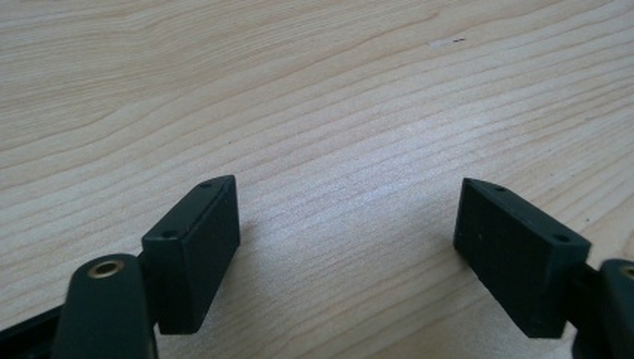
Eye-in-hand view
Which is farther from the spot the photo was taken from, the spot at (329, 18) or the spot at (450, 138)? Answer: the spot at (329, 18)
For the spot at (289, 69) and the spot at (284, 157), how much farther from the camera is the first? Report lengths in centimeters. Answer: 2.2cm
How far away from the viewer does the spot at (332, 29) sit? Report lengths in centimeters. Answer: 15.9cm
Would you say the spot at (630, 162) sits under 8cm away from the camera? Answer: no
Quick one: depth of the spot at (621, 211)? Report lengths in centimeters. Answer: 11.3cm
Tell me the distance between the spot at (284, 157) and the spot at (332, 29). Report lengths in centimeters. Answer: 7.7cm
Measure the straight-line distance from the spot at (289, 69) to the spot at (450, 138). Report lengths in centimeters. Answer: 7.6cm
